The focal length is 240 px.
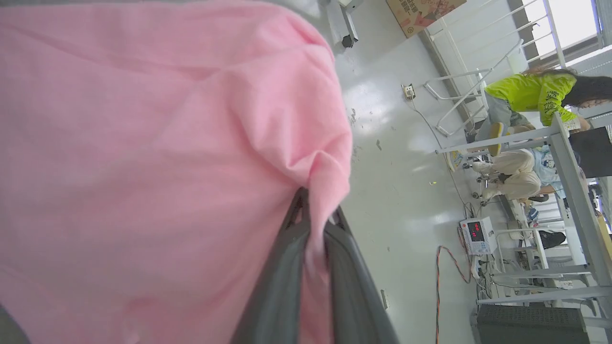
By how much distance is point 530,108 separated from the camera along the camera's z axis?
1.68 m

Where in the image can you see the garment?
(144, 144)

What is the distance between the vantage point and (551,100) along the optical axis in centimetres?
158.9
